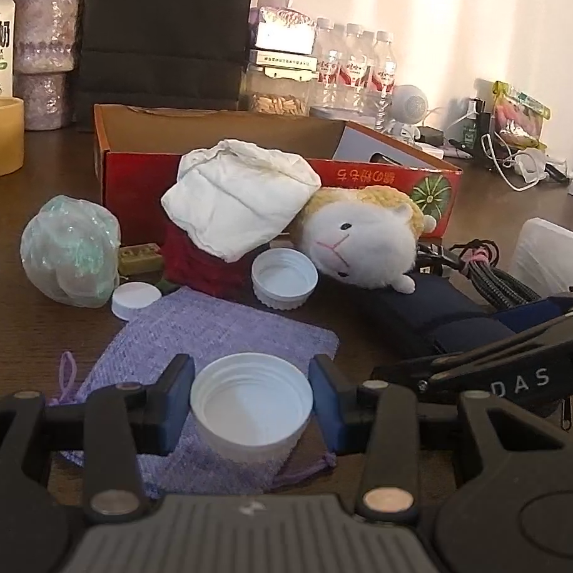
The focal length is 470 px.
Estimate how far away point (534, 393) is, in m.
0.147
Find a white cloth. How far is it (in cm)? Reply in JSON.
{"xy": [237, 193], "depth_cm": 29.9}
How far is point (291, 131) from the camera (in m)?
0.585
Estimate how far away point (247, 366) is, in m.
0.153
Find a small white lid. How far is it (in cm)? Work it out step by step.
Location: (129, 298)
Edge pixels: (112, 311), (150, 284)
Size in the image = sqrt((150 - 112)^2 + (311 - 284)^2) = 47 px
True size: about 2.8 cm
Distance = focal length * true size / size in the image = 470 * 2.8 / 47 = 28.0 cm
